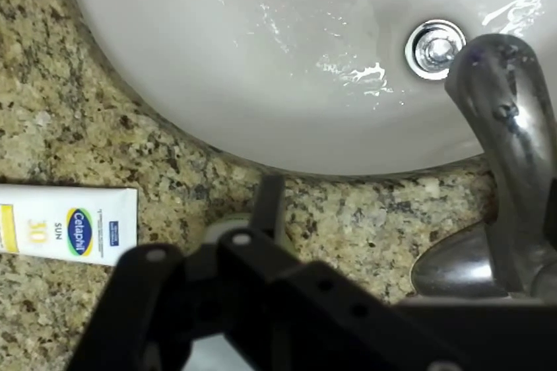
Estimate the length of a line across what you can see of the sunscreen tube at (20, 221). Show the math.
Actual size ≈ 4.5 cm
Edges: (20, 253), (22, 185)
Apparent size = √((22 − 20)² + (253 − 185)²) = 68 px
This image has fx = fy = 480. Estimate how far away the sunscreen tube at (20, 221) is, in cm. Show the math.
Depth = focal length × actual size / apparent size = 480 × 4.5 / 68 = 31.8 cm
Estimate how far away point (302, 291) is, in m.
0.09
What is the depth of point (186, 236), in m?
0.32
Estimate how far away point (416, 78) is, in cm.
28.9
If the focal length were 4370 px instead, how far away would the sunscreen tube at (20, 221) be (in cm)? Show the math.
Depth = focal length × actual size / apparent size = 4370 × 4.5 / 68 = 289.2 cm
